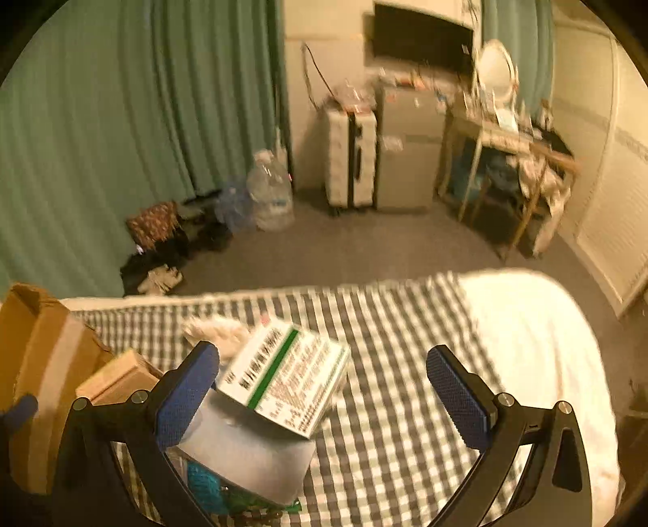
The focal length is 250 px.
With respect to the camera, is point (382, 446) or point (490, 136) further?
point (490, 136)

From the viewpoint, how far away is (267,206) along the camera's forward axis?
4.312 ft

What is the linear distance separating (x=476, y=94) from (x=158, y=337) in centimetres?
201.4

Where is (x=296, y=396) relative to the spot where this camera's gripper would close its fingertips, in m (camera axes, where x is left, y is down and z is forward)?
(0.019, 0.047, 0.023)

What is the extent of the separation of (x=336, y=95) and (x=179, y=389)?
1480 mm

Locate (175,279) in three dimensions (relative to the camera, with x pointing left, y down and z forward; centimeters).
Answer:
(74.2, 3.4, 109.1)

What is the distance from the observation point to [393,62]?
1141 millimetres

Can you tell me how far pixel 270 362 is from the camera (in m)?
0.169

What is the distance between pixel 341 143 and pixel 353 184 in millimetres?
263

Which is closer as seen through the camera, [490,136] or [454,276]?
[454,276]

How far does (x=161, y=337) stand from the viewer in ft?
0.885

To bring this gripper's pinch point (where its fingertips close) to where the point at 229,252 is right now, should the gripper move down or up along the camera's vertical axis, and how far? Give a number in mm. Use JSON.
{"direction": "up", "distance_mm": 145}

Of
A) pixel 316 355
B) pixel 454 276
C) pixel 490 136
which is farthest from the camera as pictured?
pixel 490 136

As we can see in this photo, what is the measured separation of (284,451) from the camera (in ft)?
0.574

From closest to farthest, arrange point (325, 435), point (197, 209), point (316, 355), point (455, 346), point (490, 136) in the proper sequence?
point (316, 355), point (325, 435), point (455, 346), point (490, 136), point (197, 209)

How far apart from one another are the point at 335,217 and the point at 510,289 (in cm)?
128.7

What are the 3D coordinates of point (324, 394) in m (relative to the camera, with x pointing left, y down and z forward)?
(0.000, 0.082, 0.154)

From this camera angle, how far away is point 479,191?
1382 millimetres

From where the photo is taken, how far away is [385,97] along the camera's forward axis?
1.043m

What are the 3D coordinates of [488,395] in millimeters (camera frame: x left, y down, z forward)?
(-56, 42, 64)

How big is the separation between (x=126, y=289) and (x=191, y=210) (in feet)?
2.571

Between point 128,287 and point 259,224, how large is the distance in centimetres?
85.0

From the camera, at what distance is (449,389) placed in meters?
0.082

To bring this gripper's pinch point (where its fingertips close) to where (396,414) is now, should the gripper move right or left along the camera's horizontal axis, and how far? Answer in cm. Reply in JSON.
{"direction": "right", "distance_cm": 7.1}

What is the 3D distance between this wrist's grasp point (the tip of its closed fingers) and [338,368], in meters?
0.049

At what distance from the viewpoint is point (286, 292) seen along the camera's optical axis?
315mm

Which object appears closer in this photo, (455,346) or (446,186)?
(455,346)
